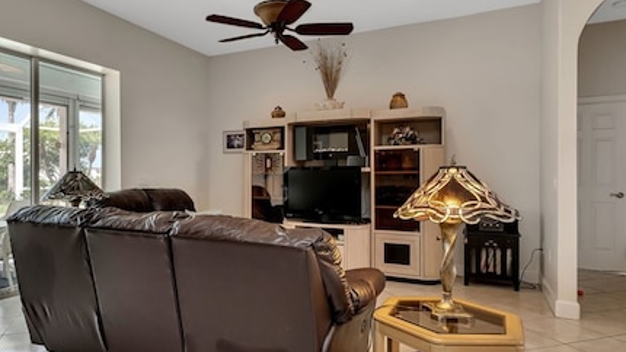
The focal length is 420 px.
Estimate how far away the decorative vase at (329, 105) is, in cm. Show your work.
Edge pixels: (314, 105), (344, 104)
Physical size ≈ 37.3 cm
Size in the image = √((344 - 314)² + (105 - 104)²) = 30 px
Distance from the camera = focal length · physical size / size in the image = 420 · 37.3 / 30 = 522.2 cm
